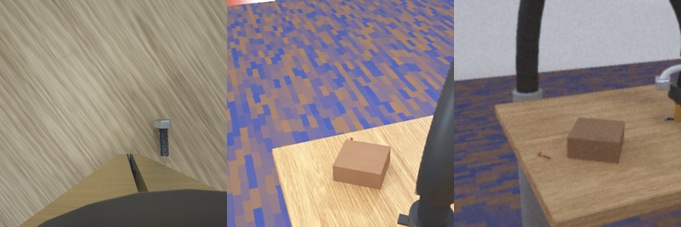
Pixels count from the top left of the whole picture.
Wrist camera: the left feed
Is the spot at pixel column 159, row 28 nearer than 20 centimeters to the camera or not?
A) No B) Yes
B
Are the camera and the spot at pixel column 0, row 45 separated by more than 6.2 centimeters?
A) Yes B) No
A
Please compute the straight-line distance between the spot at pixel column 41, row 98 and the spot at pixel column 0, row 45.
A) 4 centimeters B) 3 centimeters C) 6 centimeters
A
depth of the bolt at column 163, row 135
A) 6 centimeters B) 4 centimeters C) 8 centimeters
C
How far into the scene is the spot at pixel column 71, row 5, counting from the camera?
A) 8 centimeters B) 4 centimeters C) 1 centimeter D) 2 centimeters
A
